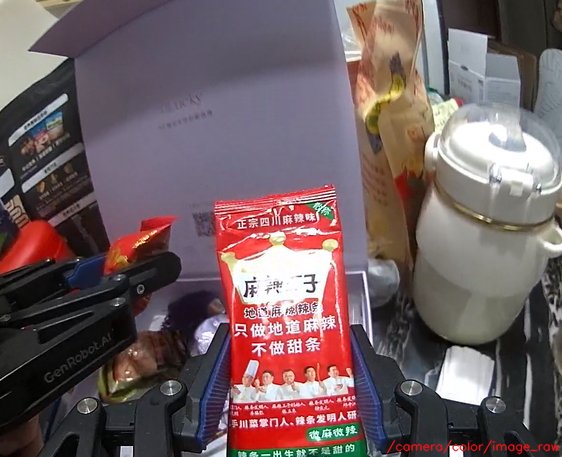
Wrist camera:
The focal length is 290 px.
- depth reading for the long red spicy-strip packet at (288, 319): 11.1 cm
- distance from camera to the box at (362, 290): 19.1 cm
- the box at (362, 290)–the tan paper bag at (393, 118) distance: 11.3 cm
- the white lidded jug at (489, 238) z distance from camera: 12.3 cm
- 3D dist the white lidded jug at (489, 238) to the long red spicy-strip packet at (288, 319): 10.9 cm
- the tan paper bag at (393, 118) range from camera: 15.2 cm
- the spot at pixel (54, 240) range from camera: 19.7 cm
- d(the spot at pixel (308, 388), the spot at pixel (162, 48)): 22.5 cm
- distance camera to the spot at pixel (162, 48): 17.1 cm
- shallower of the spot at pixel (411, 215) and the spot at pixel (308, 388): the spot at pixel (308, 388)
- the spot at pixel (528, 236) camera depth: 11.1 cm
